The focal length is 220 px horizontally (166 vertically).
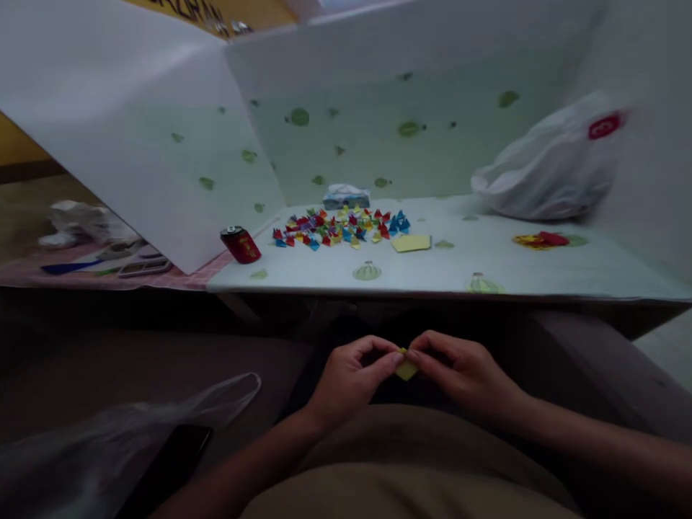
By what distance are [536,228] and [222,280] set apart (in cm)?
77.8

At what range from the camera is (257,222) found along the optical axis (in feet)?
2.628

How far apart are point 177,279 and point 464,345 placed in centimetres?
63.8

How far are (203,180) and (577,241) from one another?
0.905 metres

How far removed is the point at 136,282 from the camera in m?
0.590

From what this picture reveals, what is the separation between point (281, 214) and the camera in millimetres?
904

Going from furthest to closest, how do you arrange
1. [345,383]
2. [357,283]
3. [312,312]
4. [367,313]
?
[312,312] → [367,313] → [357,283] → [345,383]

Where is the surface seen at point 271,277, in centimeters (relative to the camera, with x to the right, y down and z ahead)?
(-17.4, 5.6, 51.8)

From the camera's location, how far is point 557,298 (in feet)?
1.192

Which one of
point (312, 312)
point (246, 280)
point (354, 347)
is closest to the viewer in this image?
point (354, 347)

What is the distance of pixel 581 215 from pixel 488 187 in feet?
0.767

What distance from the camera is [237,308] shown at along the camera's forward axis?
729 millimetres

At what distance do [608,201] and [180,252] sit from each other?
0.998m

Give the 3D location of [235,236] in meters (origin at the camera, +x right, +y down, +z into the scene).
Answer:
(-0.268, -0.072, 0.542)

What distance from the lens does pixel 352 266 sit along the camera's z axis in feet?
1.671

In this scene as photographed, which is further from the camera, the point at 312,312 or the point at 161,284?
the point at 312,312

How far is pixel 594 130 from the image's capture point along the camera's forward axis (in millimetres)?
493

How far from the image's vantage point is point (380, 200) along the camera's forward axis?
87.8cm

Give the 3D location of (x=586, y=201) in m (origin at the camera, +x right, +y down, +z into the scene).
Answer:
(0.543, -0.174, 0.517)

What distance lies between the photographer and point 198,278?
1.822 feet

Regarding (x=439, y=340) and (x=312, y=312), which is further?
(x=312, y=312)

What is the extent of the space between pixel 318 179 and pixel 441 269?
26.67 inches
